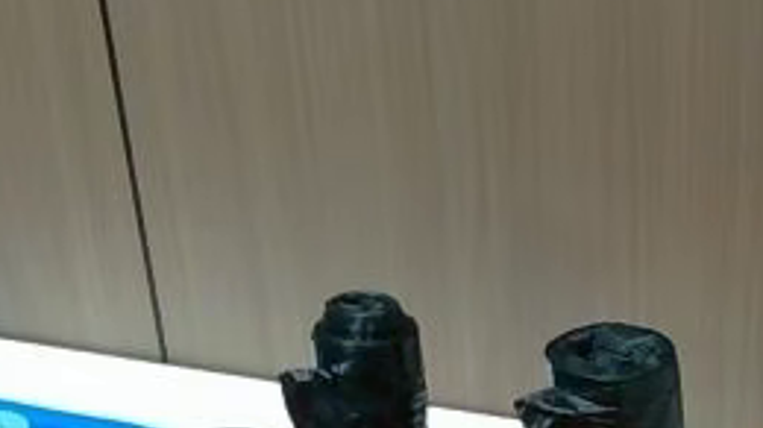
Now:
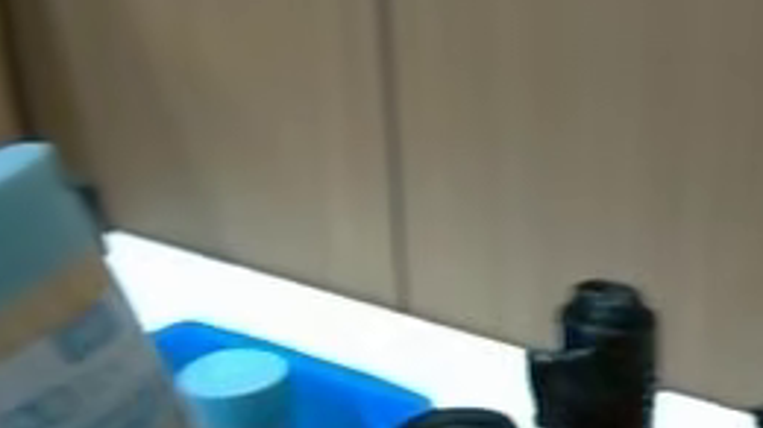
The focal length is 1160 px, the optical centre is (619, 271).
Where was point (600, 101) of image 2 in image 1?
[349, 122]
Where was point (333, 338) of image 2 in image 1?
[86, 394]
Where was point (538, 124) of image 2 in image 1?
[288, 151]
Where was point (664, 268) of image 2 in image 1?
[433, 285]
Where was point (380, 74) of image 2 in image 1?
[114, 114]
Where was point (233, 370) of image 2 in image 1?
out of view
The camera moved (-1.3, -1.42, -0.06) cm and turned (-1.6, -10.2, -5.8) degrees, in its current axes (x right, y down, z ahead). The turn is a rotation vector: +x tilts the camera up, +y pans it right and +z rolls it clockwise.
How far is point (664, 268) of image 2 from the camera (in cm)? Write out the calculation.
Same point in image 1: (433, 285)
Lens distortion: small
Corrected for the turn = (433, 285) rotated by (1.6, 10.2, 5.8) degrees = (642, 244)
Shift in y = 244 − 268 = -24 px
Pixels from centre = 244 − 271 = -27 px
Depth = (focal length × move down − pixels from centre × move ahead) ÷ shift = (1160 × (-1.42) − (-27) × (-0.06)) ÷ (-24) = (-1647.2 − 1.62) ÷ (-24) = -1648.82 ÷ (-24) = 68.7 cm
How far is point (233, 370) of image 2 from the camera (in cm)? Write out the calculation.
Same point in image 1: out of view, so can't triangulate
Depth ≈ 54.2 cm
